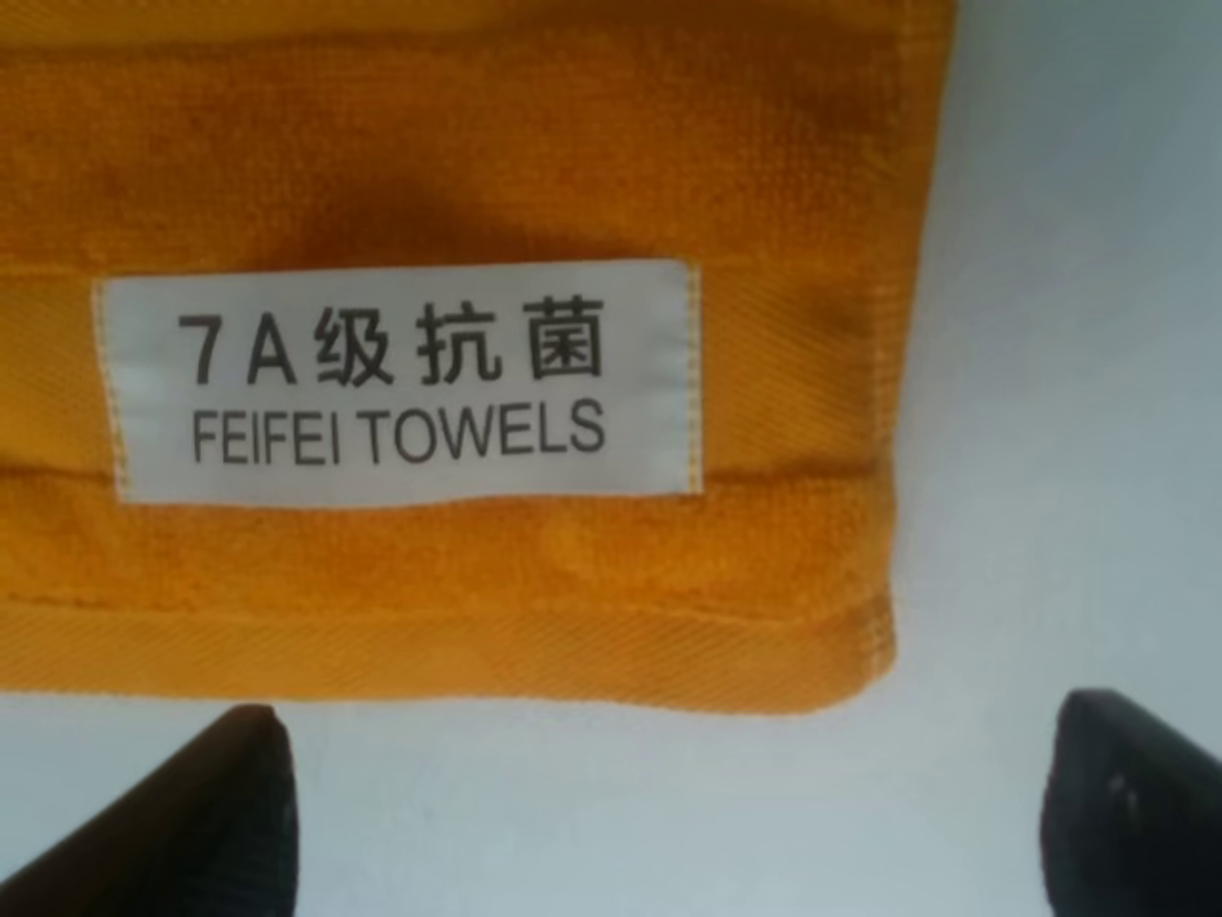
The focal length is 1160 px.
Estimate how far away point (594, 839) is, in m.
0.182
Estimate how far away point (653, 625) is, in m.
0.160
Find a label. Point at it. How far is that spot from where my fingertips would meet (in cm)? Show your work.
Where the fingertips would meet: pixel (654, 749), depth ≈ 12.4 cm
Label: pixel (403, 383), depth ≈ 14.8 cm
Ahead = object depth - fingertip depth = 14.8 - 12.4 = 2.4 cm
Right of the fingertips ≈ -3.1 cm
Down from the fingertips ≈ -4.1 cm
Straight-line distance = √(ahead² + right² + down²) = √(2.4² + (-3.1)² + (-4.1)²) = 5.7 cm
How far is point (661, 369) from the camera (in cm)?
14.7
